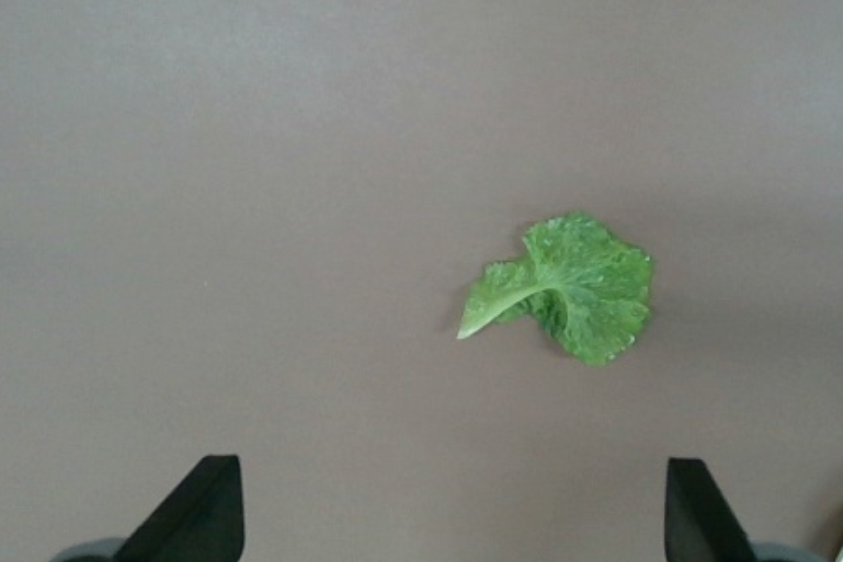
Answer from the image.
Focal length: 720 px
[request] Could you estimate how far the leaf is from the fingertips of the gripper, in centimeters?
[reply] approximately 44 centimeters
